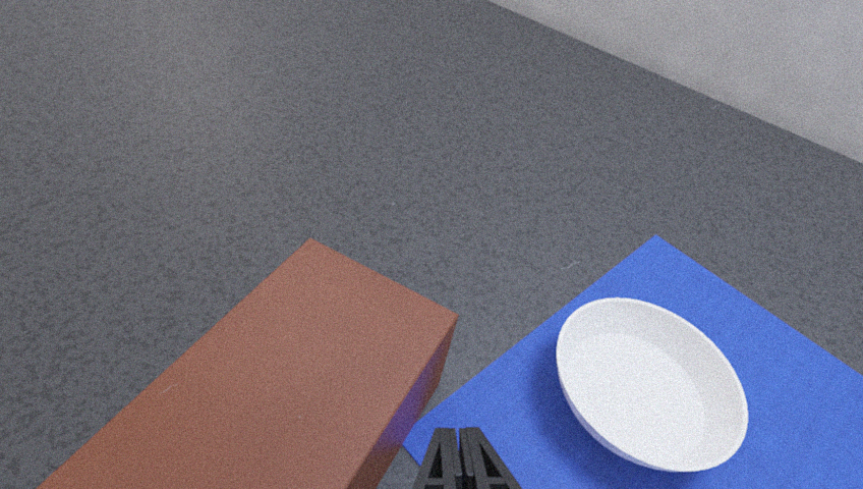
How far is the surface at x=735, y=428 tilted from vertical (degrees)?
18
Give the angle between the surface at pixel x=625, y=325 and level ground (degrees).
60
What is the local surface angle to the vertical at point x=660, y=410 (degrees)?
90
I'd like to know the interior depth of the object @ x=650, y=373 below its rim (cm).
2.1
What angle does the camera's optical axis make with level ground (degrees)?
45
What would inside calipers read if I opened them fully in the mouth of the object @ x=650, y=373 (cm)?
10.3
